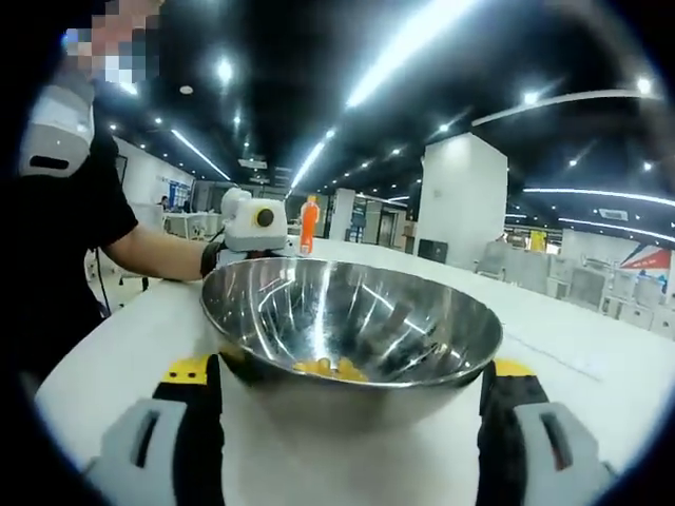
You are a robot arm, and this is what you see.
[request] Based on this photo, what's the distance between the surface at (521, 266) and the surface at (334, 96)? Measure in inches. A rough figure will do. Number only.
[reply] 126
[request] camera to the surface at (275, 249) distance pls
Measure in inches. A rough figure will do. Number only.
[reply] 11
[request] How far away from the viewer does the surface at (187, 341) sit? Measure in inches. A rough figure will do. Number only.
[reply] 7
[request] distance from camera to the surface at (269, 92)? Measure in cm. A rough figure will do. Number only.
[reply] 254
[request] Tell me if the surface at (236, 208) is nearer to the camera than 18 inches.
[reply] yes
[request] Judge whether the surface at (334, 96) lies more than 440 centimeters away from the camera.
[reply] no
